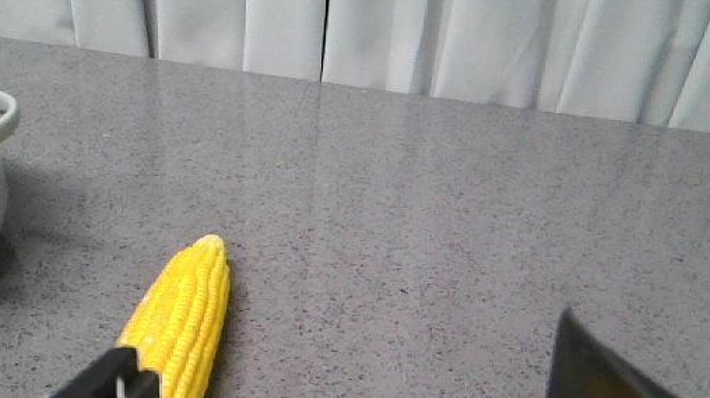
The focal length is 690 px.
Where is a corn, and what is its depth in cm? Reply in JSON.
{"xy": [175, 326], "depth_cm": 35.6}
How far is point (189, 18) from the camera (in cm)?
77.7
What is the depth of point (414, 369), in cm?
41.0
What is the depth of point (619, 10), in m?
0.704
